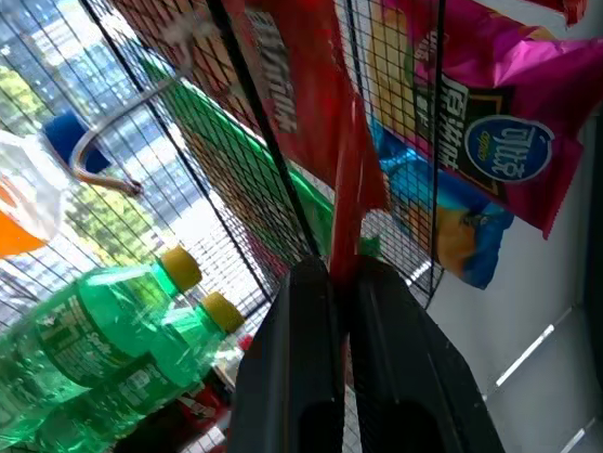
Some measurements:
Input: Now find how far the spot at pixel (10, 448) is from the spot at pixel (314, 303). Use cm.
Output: roughly 28.1 cm
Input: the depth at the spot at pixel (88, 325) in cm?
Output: roughly 22.9 cm
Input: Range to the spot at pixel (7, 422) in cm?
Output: roughly 23.1 cm
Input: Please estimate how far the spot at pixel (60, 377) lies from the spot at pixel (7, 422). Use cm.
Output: roughly 4.0 cm
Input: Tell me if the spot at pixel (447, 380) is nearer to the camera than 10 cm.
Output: yes
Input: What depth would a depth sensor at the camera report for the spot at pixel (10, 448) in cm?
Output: roughly 25.2 cm
